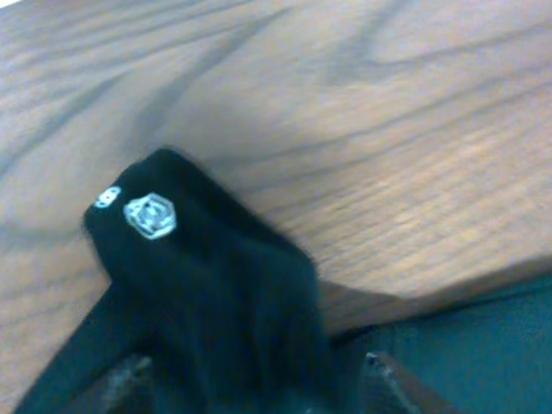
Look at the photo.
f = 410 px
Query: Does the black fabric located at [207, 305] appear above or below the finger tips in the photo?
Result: In the photo, the black fabric located at [207, 305] is above the finger tips.
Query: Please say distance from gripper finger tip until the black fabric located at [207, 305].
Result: 6.5 centimetres, roughly.
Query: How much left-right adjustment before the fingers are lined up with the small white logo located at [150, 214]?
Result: Approximately 4.4 centimetres left.
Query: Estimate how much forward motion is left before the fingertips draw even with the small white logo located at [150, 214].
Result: Looks like 8.4 centimetres.
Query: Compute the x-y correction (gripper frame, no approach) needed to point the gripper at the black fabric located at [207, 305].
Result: Move 1.9 centimetres left and 2.3 centimetres down.
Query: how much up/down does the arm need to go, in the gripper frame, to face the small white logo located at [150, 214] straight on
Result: You need 0.3 centimetres up.
